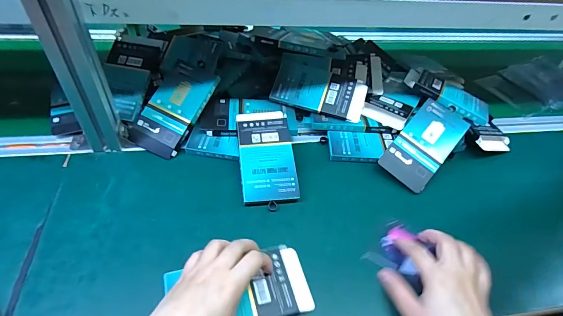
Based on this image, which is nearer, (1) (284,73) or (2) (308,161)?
(2) (308,161)

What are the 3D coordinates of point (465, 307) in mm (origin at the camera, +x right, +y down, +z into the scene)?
(181, 147, 320)

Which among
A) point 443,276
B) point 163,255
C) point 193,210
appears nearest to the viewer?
point 443,276

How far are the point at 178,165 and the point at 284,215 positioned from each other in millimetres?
178

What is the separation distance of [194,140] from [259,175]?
0.124 meters

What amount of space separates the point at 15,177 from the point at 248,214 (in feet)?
1.057

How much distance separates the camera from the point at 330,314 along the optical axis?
1.189 ft

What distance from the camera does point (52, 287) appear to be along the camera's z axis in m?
0.356

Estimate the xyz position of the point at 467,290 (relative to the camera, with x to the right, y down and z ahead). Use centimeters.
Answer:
(19.2, 13.6, 33.6)

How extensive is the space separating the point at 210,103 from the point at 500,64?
662 mm

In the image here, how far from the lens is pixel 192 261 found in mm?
357

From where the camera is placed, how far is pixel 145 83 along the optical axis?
20.59 inches

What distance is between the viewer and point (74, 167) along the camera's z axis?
1.534 feet

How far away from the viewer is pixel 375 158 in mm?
510

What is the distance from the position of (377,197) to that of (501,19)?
33.6 centimetres

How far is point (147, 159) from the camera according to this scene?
19.42 inches

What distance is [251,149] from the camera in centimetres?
47.6

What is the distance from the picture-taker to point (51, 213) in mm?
415

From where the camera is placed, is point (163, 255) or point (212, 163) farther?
point (212, 163)

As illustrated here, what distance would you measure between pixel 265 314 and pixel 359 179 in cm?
24.6

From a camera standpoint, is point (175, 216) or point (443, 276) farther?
point (175, 216)

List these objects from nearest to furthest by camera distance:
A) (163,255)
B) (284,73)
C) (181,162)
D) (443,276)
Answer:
1. (443,276)
2. (163,255)
3. (181,162)
4. (284,73)

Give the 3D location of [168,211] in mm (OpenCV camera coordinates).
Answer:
(-150, 72, 433)
